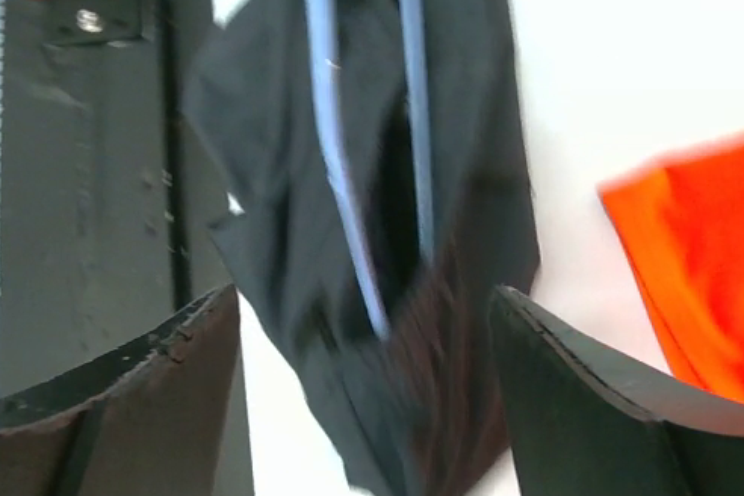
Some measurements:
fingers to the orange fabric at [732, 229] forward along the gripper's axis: 120 millimetres.
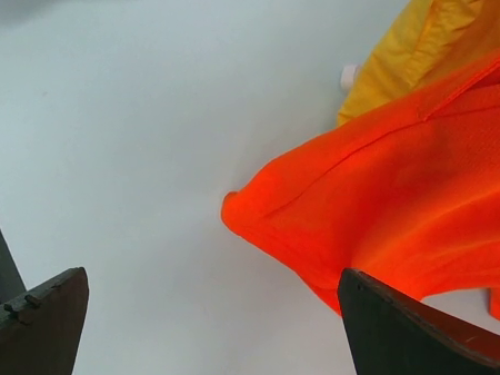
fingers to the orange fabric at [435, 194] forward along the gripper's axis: 83 millimetres.
